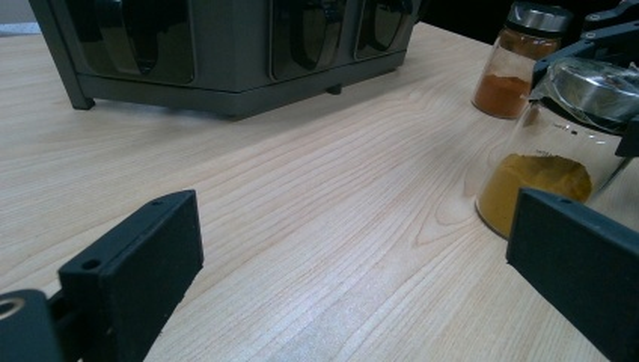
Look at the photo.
Relative to the camera, the black-lidded jar at [520, 71] sits at a depth of 32.4cm.
Relative to the camera, pixel [106, 136] sits at a depth of 24.9cm.
Relative to the camera, the foil-topped jar at [553, 162] sits at a depth of 18.1cm.
Relative to the camera, pixel [458, 110] sits at a depth of 36.7cm.
Relative to the camera, pixel [418, 130] sits at a depth of 31.9cm.
Relative to the camera, pixel [538, 88] sits at a depth of 18.2cm.
